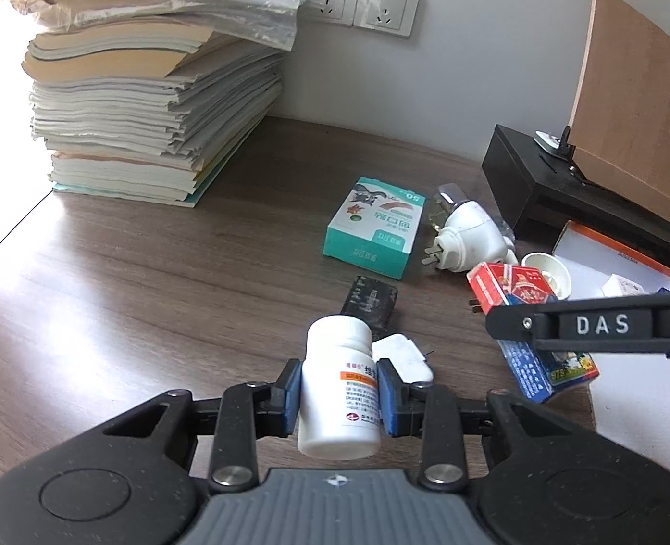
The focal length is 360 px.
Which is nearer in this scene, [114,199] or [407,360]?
[407,360]

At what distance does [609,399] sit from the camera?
233mm

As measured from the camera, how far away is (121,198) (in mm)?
334

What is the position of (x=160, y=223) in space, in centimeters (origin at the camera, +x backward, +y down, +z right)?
(-31.4, -4.8, -16.7)

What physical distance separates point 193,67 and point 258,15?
0.093 metres

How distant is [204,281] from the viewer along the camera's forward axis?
27.1 cm

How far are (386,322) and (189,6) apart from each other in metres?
0.274

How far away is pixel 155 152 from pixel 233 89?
0.129 metres

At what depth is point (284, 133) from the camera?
0.498m

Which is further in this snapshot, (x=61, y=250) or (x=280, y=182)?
(x=280, y=182)

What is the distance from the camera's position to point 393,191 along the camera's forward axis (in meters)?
0.350

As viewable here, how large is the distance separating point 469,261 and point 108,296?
0.301 m

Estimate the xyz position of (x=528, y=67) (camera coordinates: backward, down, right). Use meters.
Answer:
(-0.425, -0.318, 0.294)

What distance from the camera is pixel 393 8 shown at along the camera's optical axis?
0.409m

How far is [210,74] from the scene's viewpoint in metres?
0.270

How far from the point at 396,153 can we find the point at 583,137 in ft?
0.885

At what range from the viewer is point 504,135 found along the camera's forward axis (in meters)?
0.436

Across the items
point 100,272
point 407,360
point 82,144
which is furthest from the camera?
point 82,144

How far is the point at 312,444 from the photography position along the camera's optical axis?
4.63 inches

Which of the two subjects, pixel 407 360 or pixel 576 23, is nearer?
pixel 407 360

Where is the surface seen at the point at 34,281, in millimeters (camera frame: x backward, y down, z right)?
(-239, 5, -270)

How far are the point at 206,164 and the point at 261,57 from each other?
17.0cm

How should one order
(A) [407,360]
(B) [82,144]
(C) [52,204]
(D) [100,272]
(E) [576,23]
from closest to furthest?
(A) [407,360] → (D) [100,272] → (B) [82,144] → (C) [52,204] → (E) [576,23]
